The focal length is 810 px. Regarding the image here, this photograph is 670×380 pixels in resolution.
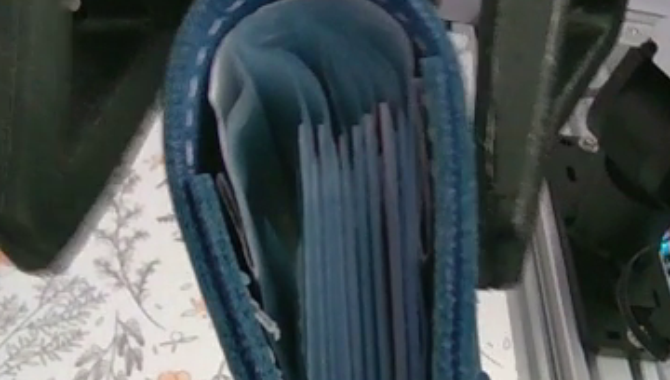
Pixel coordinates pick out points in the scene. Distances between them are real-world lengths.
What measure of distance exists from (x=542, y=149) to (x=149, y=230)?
1.457 feet

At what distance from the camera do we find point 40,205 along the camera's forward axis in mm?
100

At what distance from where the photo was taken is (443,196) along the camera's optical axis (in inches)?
2.64

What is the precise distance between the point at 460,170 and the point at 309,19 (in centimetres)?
2.0

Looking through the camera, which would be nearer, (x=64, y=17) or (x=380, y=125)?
(x=380, y=125)

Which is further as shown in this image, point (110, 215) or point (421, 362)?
point (110, 215)

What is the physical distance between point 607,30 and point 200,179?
0.09 metres

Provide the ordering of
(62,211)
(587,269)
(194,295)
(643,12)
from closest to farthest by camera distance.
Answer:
(62,211) → (194,295) → (587,269) → (643,12)

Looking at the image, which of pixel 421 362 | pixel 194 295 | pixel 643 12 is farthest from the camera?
pixel 643 12

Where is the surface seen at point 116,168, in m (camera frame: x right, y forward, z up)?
(-0.033, 0.123, 0.003)

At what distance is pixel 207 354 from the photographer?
1.491 ft

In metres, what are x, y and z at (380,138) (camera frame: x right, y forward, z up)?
(0.004, 0.070, 0.004)

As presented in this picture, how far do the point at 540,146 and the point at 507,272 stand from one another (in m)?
0.01

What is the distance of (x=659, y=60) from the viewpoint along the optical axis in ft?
1.49

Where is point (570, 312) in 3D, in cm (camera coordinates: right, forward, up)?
(15.5, 52.1, -8.0)

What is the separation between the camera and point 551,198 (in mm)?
591

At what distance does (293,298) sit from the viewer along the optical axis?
0.07 meters

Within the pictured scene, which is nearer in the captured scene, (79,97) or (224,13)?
(224,13)

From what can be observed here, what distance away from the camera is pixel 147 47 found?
0.14 meters

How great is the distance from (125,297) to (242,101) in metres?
0.42

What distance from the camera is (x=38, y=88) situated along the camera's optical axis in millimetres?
101

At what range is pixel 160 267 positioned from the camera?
1.615ft

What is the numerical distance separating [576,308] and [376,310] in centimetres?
48.5
